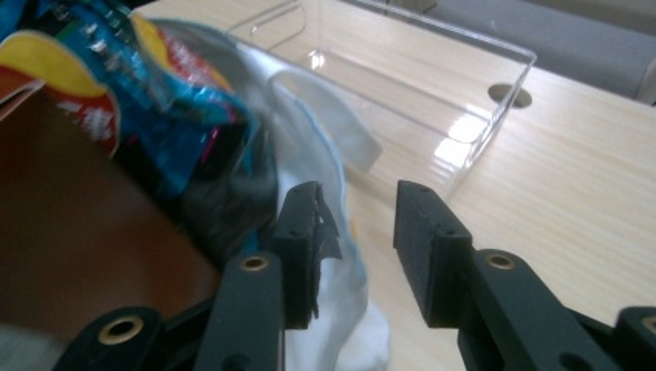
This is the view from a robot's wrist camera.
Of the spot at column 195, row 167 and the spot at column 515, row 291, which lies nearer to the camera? the spot at column 515, row 291
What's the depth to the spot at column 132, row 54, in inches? 4.6 inches
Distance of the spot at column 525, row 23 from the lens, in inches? 74.5 inches
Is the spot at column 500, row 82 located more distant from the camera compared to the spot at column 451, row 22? no
